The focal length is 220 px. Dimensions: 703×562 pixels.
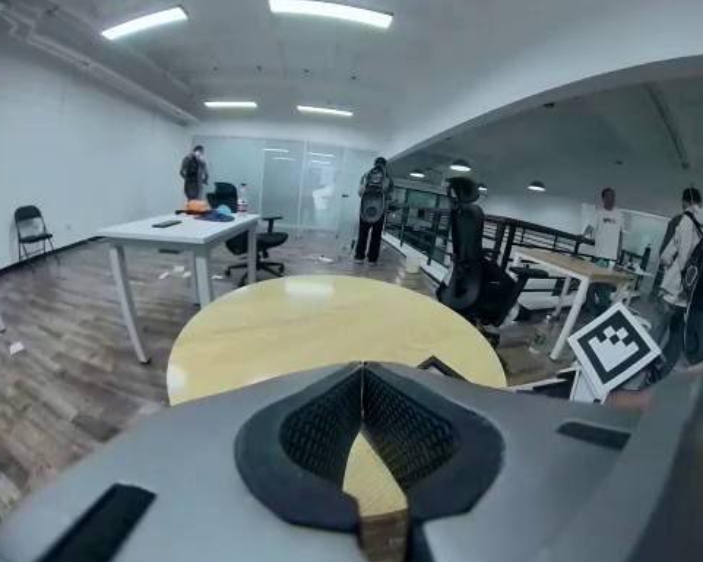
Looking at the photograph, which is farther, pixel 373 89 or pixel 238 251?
pixel 373 89

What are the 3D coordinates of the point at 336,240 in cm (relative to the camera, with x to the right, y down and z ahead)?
(-33.0, -90.8, 483.7)

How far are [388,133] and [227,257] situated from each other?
5.013 metres

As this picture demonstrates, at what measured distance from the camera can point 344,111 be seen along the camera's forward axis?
402.5 cm

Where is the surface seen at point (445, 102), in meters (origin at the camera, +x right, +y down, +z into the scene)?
(1.375, -2.608, 2.470)

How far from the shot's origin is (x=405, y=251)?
4.016 metres

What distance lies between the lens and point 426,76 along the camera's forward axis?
2.881 m

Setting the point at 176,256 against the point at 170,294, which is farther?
the point at 176,256

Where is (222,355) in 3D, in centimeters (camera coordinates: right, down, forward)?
(-20.2, 12.1, 32.0)

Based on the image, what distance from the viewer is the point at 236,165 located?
16.516 ft

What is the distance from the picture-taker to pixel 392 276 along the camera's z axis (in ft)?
9.826

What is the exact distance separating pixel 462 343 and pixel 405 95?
560.1 cm

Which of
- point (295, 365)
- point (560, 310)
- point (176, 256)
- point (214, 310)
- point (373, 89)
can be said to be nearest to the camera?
point (295, 365)

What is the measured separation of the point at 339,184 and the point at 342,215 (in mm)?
830

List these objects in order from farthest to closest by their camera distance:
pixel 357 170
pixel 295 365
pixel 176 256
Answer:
1. pixel 357 170
2. pixel 176 256
3. pixel 295 365

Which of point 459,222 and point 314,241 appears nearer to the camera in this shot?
point 459,222

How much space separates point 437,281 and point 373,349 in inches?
106.33

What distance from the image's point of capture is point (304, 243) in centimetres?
423.1

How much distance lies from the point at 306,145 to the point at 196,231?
5.341 metres

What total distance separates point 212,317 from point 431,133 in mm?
3863

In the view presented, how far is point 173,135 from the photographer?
392.4 cm

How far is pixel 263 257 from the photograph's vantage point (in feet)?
7.694

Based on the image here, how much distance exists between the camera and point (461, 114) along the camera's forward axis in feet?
7.121
